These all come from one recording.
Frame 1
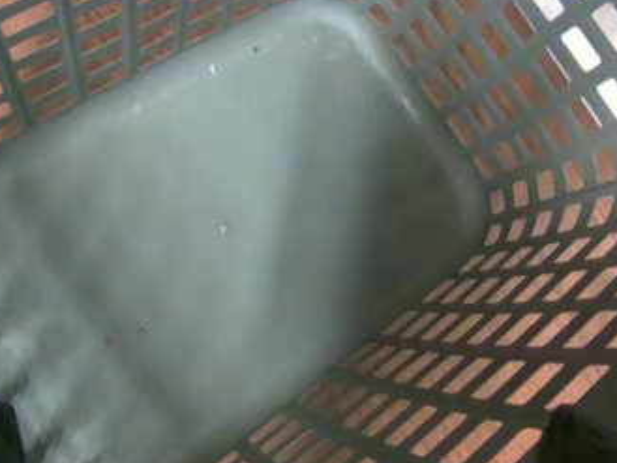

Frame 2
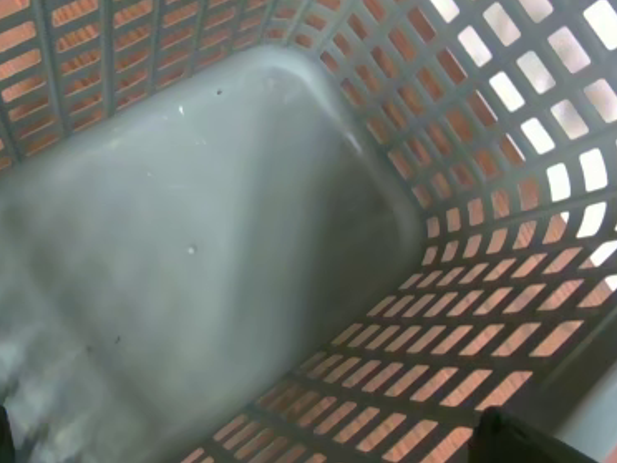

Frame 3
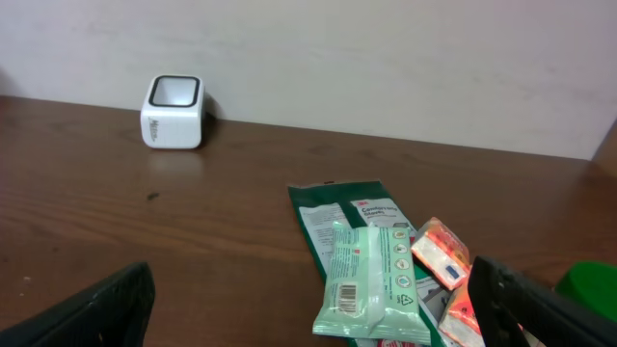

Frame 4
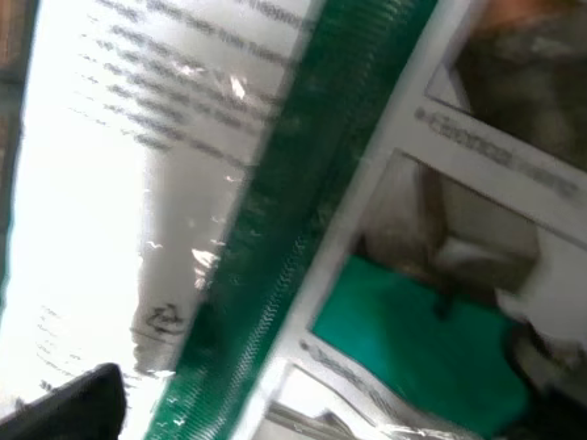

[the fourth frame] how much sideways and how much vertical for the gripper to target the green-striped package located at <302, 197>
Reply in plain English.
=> The offset is 0 millimeters to the right and 40 millimeters up.
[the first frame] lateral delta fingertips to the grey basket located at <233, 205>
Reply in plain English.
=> Roughly 24 millimeters to the left for the grey basket located at <233, 205>.
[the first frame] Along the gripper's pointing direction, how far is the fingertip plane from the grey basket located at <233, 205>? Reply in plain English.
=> Approx. 266 millimeters.
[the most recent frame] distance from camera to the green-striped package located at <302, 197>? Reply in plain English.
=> Estimated at 90 millimeters.
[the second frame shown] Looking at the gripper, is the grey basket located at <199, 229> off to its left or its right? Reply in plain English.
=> Left, as far as I can tell.
